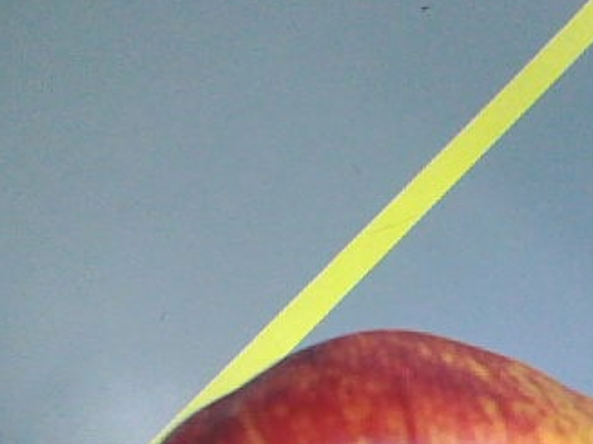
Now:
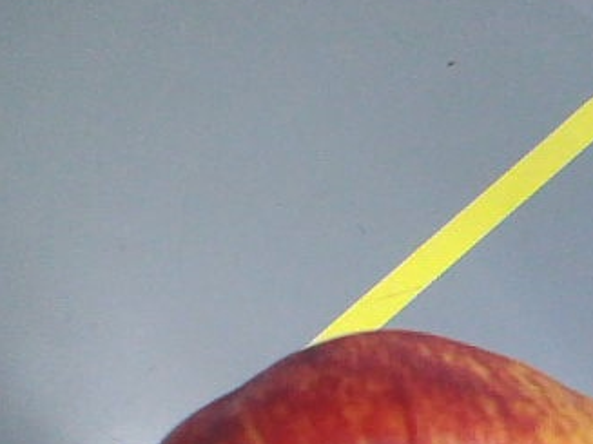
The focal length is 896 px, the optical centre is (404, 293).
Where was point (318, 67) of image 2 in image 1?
[296, 24]
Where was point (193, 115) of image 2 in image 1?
[178, 78]
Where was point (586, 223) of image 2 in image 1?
[570, 143]
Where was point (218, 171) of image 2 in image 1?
[209, 128]
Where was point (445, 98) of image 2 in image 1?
[422, 41]
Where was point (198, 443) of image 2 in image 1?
on the gripper
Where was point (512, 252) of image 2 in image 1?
[502, 177]
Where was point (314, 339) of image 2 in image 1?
[321, 275]
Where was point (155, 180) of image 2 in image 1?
[147, 142]
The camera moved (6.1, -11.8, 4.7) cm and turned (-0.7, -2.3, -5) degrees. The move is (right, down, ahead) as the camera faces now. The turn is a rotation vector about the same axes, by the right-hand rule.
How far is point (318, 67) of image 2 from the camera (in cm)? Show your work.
Same point in image 1: (296, 24)
Lens distortion: small
Corrected for the turn = (296, 24) rotated by (0.7, 2.3, 5) degrees = (356, 6)
Shift in y = 6 − 67 = -61 px
Pixels from centre = 6 − 293 = -287 px
Depth = (focal length × move down − pixels from centre × move ahead) ÷ shift = (896 × (-11.8) − (-287) × 4.7) ÷ (-61) = (-10572.8 − (-1348.9)) ÷ (-61) = -9223.9 ÷ (-61) = 151.2 cm
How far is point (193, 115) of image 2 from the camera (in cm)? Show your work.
Same point in image 1: (178, 78)
Lens distortion: small
Corrected for the turn = (178, 78) rotated by (0.7, 2.3, 5) degrees = (235, 51)
Shift in y = 51 − 115 = -64 px
Pixels from centre = 51 − 293 = -242 px
Depth = (focal length × move down − pixels from centre × move ahead) ÷ shift = (896 × (-11.8) − (-242) × 4.7) ÷ (-64) = (-10572.8 − (-1137.4)) ÷ (-64) = -9435.4 ÷ (-64) = 147.4 cm
